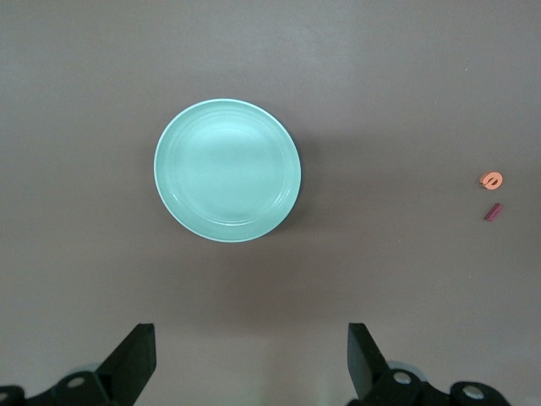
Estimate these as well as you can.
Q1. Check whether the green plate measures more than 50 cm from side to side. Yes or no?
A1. No.

